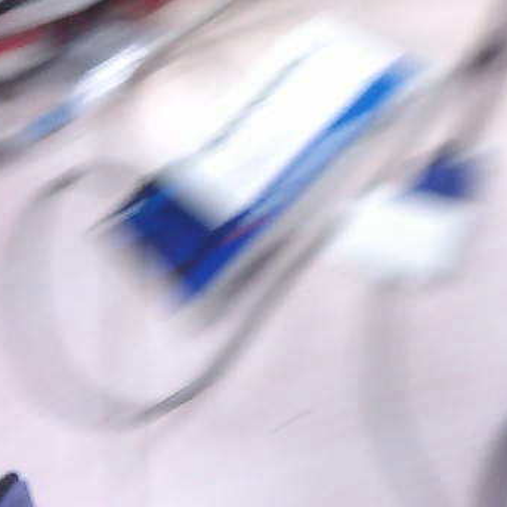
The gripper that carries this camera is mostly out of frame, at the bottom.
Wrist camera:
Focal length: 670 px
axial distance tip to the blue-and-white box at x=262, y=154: 289 millimetres
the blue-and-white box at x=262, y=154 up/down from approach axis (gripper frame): Down 77 millimetres
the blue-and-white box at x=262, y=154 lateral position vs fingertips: Left 42 millimetres
